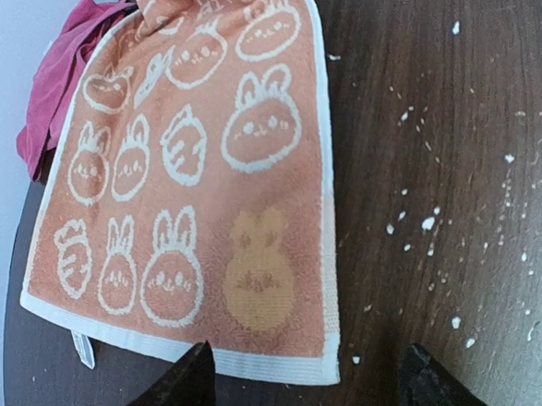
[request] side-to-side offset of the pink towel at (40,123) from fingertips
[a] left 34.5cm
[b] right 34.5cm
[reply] a
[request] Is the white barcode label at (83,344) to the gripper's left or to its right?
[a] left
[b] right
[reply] a
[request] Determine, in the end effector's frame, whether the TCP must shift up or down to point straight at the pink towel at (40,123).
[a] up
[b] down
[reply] a
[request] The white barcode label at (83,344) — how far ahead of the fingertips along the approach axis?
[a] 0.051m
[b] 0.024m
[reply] a
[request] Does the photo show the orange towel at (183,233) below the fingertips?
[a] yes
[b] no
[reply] b
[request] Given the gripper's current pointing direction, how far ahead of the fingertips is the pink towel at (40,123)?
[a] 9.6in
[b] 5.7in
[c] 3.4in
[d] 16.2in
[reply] a
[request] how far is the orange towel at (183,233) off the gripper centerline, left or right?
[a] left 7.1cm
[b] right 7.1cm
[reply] a
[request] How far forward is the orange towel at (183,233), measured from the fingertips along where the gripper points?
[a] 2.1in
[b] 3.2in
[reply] b
